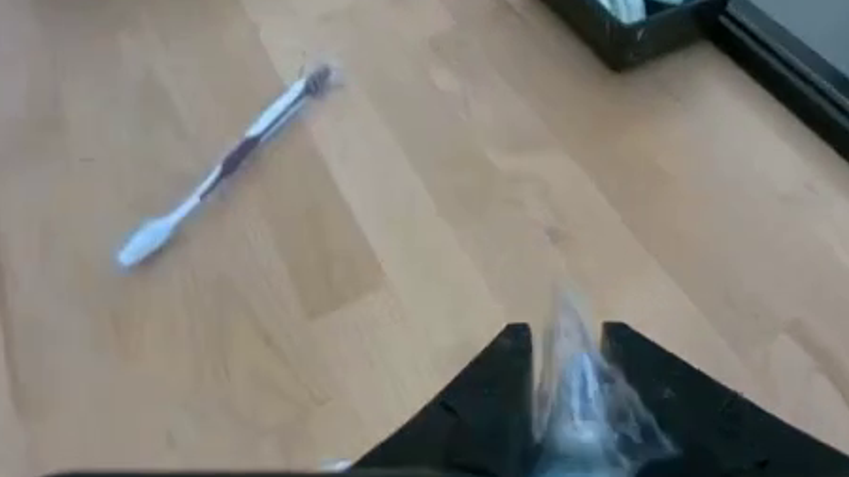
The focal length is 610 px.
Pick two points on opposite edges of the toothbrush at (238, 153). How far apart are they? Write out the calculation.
True size ≈ 18.9 cm
Edges: (120, 266), (329, 67)
Apparent size = √((329 − 120)² + (266 − 67)²) = 289 px
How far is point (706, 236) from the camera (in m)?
0.36
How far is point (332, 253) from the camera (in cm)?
34.8
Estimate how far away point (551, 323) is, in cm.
32.6
